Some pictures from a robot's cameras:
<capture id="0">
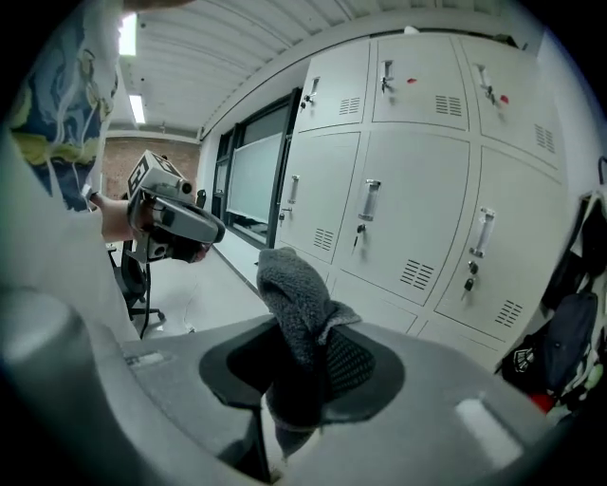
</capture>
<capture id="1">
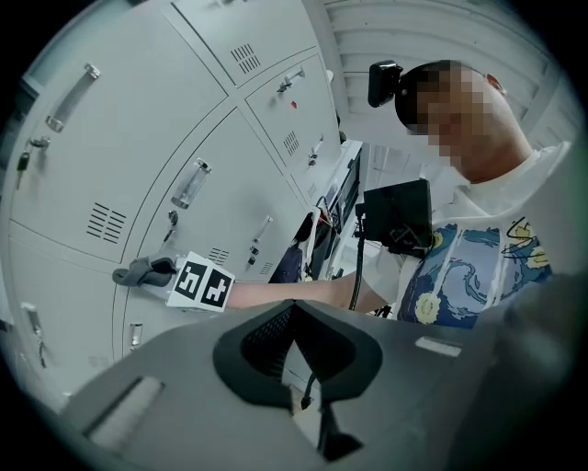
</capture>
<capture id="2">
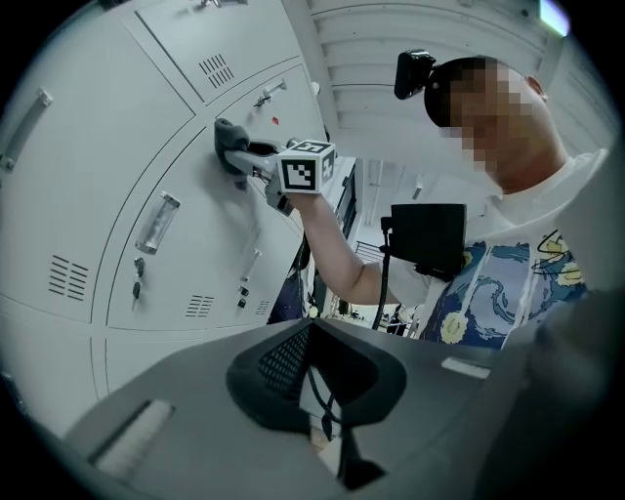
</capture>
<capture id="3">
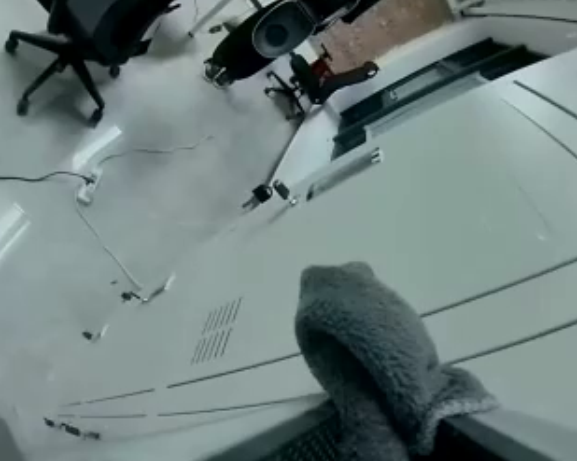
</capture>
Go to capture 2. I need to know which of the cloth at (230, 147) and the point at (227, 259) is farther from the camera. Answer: The point at (227, 259).
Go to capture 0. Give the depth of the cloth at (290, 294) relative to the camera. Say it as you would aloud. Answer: Eighty-five millimetres.
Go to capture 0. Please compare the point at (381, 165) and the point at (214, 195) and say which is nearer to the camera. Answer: The point at (381, 165).
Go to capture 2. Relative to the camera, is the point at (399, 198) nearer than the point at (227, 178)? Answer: No.
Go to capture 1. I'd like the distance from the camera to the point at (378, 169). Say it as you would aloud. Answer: Three thousand nine hundred seventy-seven millimetres.
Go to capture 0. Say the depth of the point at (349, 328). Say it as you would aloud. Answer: Seventy-five millimetres.
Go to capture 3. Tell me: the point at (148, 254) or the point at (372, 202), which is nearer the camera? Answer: The point at (372, 202).
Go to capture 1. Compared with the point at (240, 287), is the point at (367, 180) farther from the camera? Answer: Yes.
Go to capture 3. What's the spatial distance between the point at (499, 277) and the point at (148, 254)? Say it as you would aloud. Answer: One thousand five hundred thirteen millimetres.
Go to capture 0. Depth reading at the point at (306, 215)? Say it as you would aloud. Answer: Five hundred nine millimetres.
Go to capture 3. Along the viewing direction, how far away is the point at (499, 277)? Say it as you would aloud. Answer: One hundred fifteen millimetres.
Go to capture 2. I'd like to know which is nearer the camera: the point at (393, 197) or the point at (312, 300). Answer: The point at (312, 300).
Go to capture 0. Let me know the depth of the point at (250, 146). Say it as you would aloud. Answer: Two thousand two hundred twenty-four millimetres.
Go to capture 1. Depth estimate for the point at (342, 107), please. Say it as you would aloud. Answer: One thousand two hundred sixty-two millimetres.
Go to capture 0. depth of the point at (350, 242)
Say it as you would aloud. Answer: Four hundred twelve millimetres.
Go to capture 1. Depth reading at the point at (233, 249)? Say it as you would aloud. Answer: Four hundred twenty-seven millimetres.
